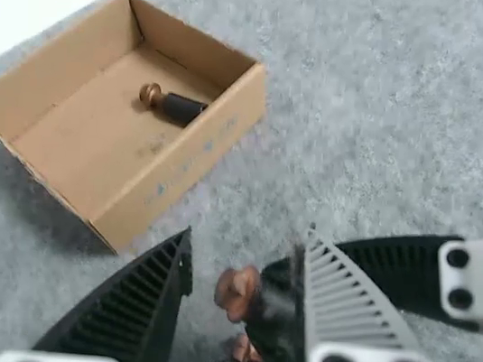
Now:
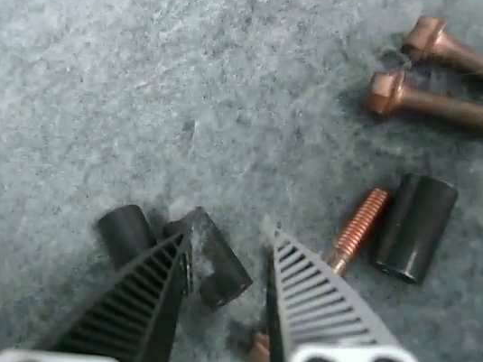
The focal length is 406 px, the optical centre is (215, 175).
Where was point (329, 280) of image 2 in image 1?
on the gripper
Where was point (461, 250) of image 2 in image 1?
out of view
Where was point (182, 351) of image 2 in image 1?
out of view
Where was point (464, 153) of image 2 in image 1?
out of view
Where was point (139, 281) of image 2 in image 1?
on the gripper
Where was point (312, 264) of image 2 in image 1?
on the gripper
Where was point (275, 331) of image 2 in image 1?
on the gripper
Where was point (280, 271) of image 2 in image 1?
on the gripper
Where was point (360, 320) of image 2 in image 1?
on the gripper
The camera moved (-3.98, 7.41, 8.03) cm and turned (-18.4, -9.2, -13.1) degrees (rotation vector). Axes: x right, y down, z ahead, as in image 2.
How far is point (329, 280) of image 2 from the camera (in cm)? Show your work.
In image 1: it moves with the camera, so can't triangulate
Estimated depth ≈ 10.0 cm
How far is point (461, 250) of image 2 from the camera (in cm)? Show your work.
In image 1: out of view, so can't triangulate
Estimated depth ≈ 13.8 cm
